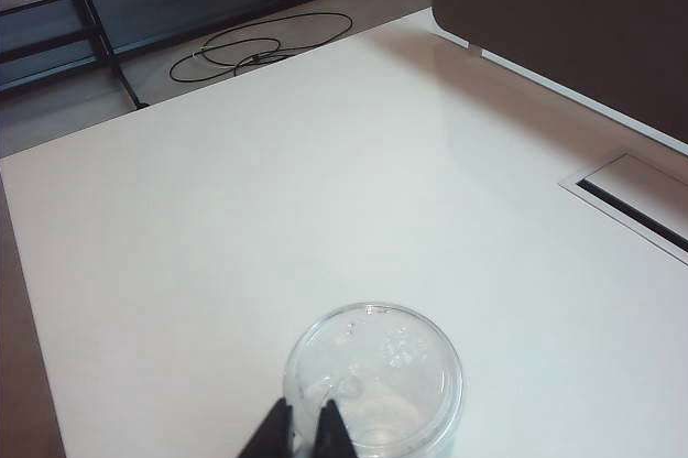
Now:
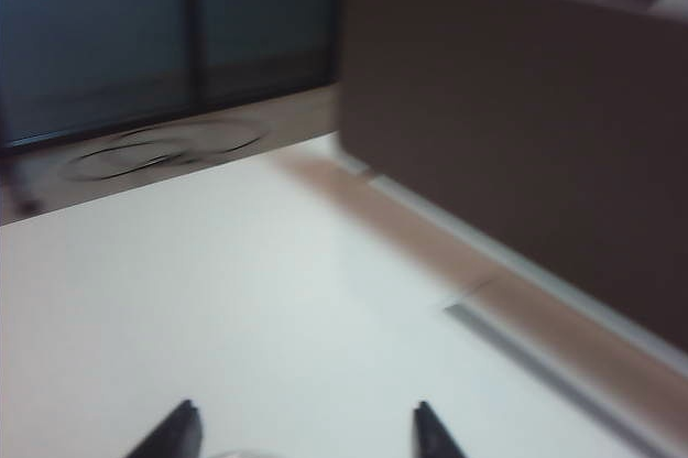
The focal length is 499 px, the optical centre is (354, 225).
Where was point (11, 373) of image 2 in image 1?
[149, 247]
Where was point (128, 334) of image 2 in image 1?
[248, 212]
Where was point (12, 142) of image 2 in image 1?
[116, 49]
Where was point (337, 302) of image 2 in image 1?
[449, 180]
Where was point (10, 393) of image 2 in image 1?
[150, 264]
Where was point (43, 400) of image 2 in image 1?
[180, 269]
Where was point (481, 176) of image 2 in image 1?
[619, 32]
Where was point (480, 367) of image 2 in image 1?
[612, 244]
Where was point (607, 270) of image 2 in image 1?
out of view
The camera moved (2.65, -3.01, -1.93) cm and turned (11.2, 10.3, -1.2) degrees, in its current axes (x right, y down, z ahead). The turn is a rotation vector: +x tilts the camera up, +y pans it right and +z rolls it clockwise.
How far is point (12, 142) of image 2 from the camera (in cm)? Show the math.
Match in image 1: (116, 49)
Lens distortion: small
Corrected for the turn = (116, 49) rotated by (-11.2, -10.3, 1.2) degrees = (14, 134)
Shift in y = 134 − 142 = -8 px, too small to triangulate
Estimated depth ≈ 247.1 cm
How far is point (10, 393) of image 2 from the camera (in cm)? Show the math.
Match in image 1: (150, 264)
Lens distortion: small
Corrected for the turn = (150, 264) rotated by (-11.2, -10.3, 1.2) degrees = (23, 368)
Shift in y = 368 − 393 = -25 px
Pixels from centre = 368 − 225 = 143 px
Depth = (focal length × move down − pixels from centre × move ahead) / shift = (499 × (-3.01) − 143 × (-1.93)) / (-25) = (-1501.99 − (-275.99)) / (-25) = -1226 / (-25) = 49.0 cm
